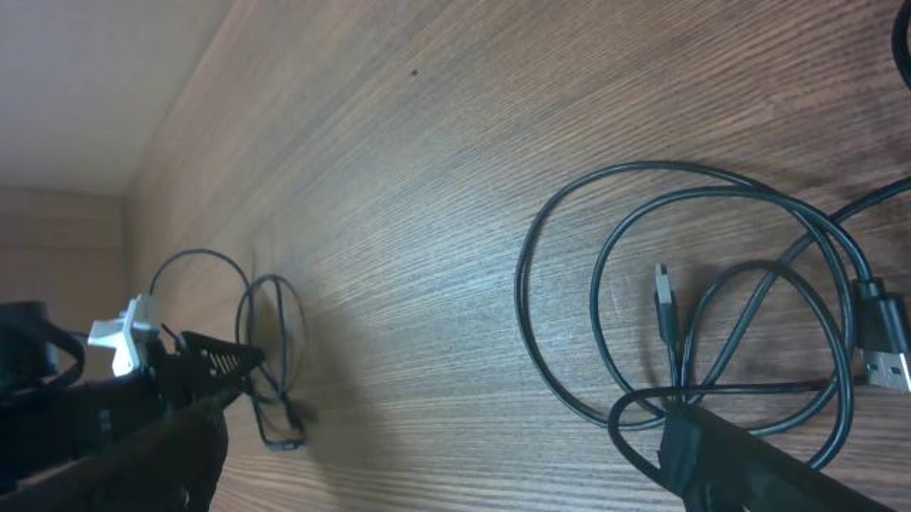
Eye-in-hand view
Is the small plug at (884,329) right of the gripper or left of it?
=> The answer is right.
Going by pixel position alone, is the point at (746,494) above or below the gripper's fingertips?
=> The point at (746,494) appears below the gripper's fingertips in the photo.
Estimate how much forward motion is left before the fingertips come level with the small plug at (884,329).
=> 1.7 inches from the fingertips.
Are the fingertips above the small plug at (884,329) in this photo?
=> No.
